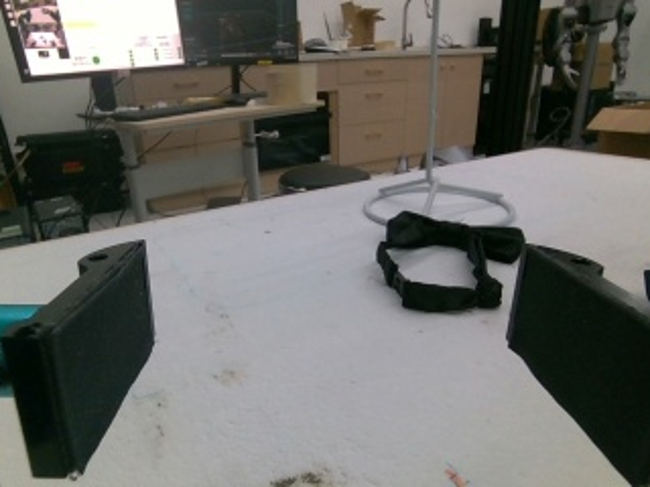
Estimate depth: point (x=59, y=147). Approximately 93.2 in.
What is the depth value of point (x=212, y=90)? The depth is 98.1 in.
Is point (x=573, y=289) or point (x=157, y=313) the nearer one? point (x=573, y=289)
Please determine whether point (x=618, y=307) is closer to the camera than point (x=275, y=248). Yes
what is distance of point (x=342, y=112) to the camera Looks like 115.2 in.
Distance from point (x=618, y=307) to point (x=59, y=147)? 111.2 in
